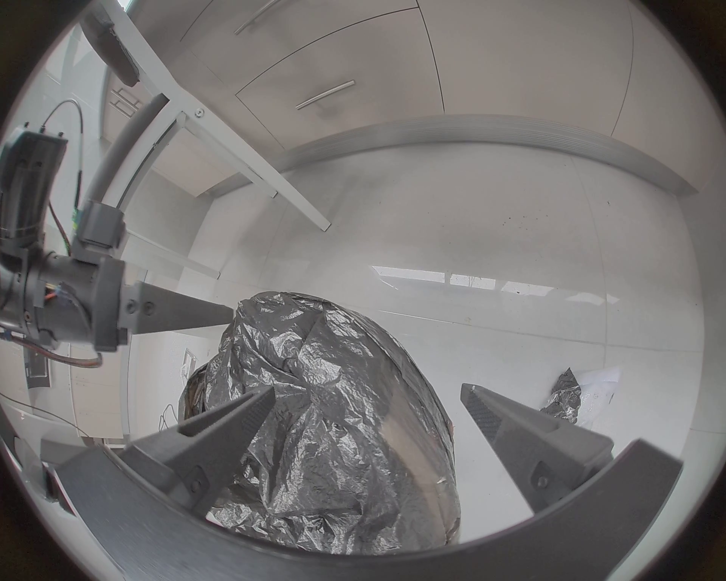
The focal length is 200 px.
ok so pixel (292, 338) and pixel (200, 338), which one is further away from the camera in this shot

pixel (200, 338)

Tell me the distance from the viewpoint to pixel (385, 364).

around 10.4 cm

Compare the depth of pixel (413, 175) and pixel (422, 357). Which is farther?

pixel (413, 175)

